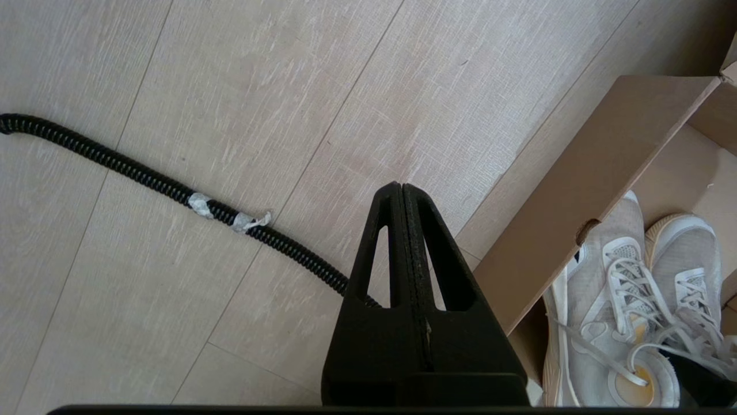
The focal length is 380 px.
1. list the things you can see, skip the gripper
ribbed hose, cardboard box, sneakers, wood-look floor
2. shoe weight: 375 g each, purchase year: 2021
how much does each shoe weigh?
375 g
3. Does the surface at (x=204, y=213) or the surface at (x=665, y=123) sit farther from the camera?
The surface at (x=204, y=213).
4. Range to the box wall at pixel (x=581, y=190)?
306 millimeters.
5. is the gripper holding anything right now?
no, its jaws are closed and empty
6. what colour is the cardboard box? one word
brown
7. camera to the black ribbed hose at pixel (x=144, y=178) distance pls
340 millimeters.
8. From the camera, how far is the surface at (x=246, y=352)?
432 millimeters.
